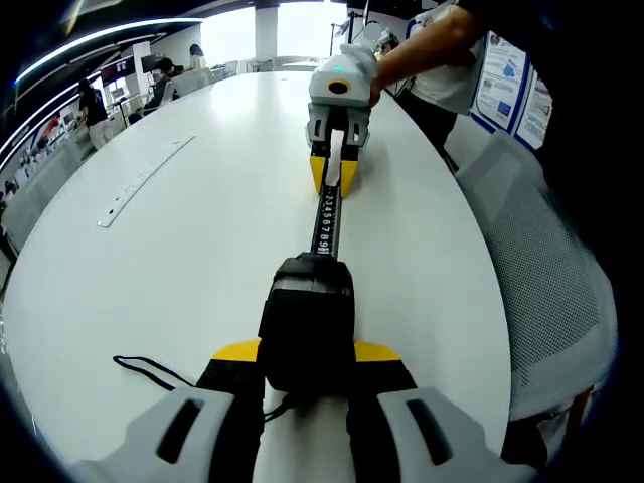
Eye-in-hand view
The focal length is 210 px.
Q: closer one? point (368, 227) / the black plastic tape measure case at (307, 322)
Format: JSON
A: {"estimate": "black plastic tape measure case at (307, 322)"}
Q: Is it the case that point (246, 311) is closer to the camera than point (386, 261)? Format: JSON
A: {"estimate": true}
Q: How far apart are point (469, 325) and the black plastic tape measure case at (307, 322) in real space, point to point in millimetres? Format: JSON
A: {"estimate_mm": 190}
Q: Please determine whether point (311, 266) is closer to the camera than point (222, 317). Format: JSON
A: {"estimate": true}
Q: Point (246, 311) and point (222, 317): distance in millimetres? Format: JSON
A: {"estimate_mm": 22}
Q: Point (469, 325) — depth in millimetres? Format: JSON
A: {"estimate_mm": 167}
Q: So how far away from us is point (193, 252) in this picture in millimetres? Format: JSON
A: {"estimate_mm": 203}
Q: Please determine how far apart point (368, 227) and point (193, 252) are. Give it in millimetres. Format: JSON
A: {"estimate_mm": 199}
